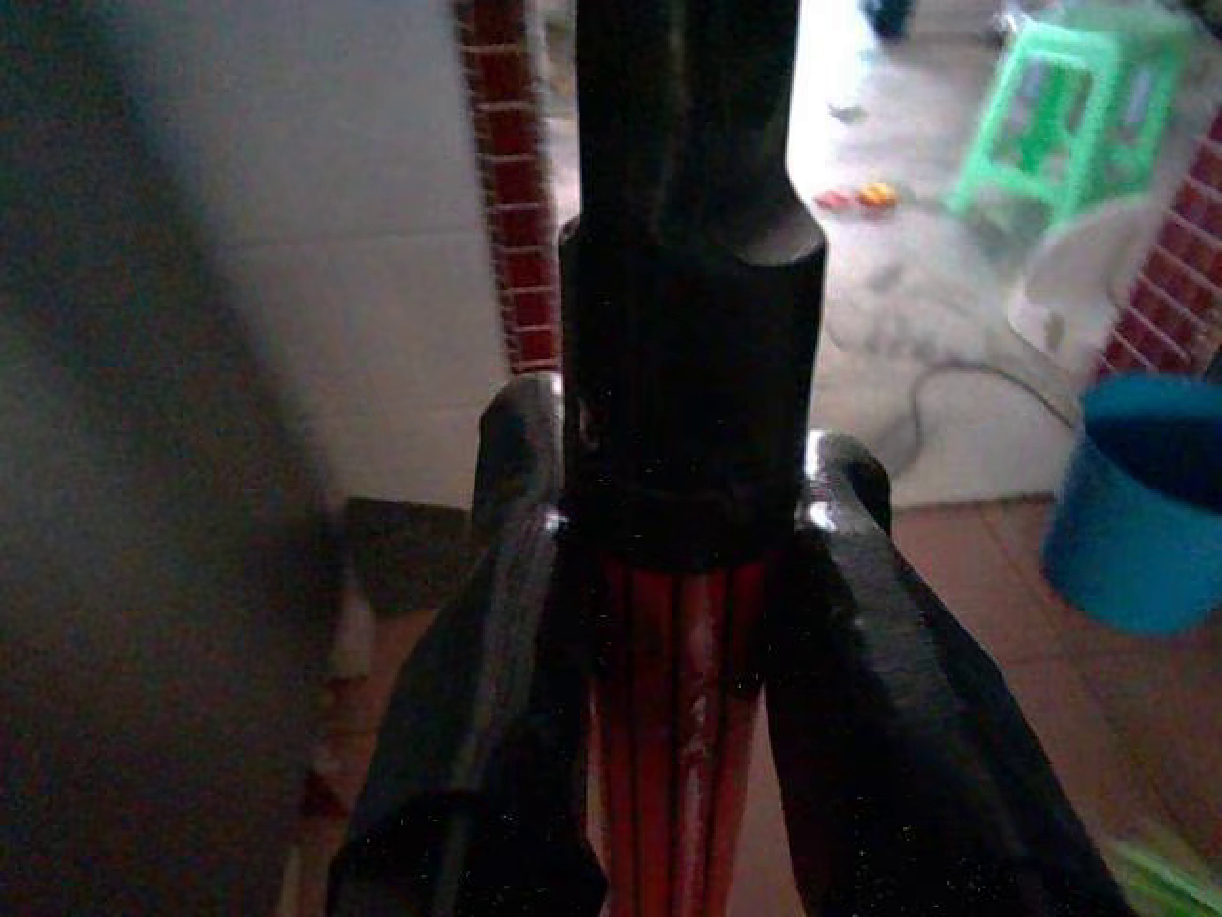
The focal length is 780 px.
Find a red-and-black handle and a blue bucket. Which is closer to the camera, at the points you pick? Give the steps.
Red-and-black handle: at (673, 726), depth ≈ 8.8 cm
Blue bucket: at (1146, 501), depth ≈ 85.2 cm
Compare the depths: 8.8 < 85.2
Closer: red-and-black handle
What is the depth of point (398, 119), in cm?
74.3
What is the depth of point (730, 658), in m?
0.08
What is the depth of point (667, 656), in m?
0.08
